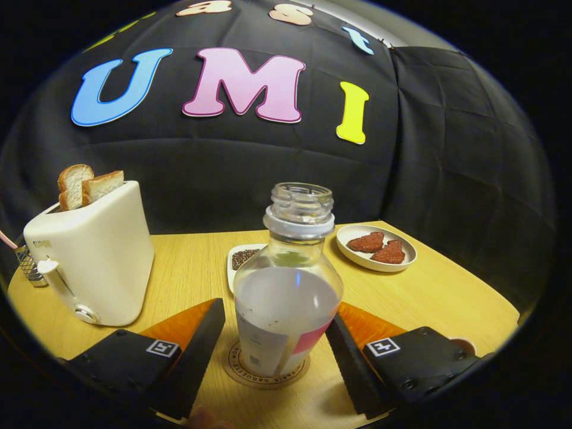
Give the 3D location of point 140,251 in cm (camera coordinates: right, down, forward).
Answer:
(-20.6, 5.9, 21.6)

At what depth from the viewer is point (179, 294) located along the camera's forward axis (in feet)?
0.731

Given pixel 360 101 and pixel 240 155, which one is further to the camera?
pixel 360 101

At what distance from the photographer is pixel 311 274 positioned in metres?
0.083

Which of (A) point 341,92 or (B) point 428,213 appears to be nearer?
(A) point 341,92

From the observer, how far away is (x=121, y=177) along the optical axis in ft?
0.680

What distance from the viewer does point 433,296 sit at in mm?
254

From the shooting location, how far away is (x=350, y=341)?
7.5 centimetres

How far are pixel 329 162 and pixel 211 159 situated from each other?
1.271 ft

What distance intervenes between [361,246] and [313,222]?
36.6 centimetres

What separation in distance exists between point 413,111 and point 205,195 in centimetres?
107.6

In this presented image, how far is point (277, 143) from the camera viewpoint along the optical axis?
52.6cm

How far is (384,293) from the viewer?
10.85 inches

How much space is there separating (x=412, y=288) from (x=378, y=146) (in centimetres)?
71.0

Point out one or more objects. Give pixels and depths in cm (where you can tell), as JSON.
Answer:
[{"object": "round printed coaster", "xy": [258, 381]}, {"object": "cream toaster", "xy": [95, 255]}, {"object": "metal grater", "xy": [30, 269]}, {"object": "wooden table", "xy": [426, 297], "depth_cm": 25.4}, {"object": "oval plate", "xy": [377, 249], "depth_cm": 40.0}]

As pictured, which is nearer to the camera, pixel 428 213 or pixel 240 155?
pixel 240 155

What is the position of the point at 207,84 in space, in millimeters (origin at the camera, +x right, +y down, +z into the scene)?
(-198, -394, 368)

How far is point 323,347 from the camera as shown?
17.3 cm
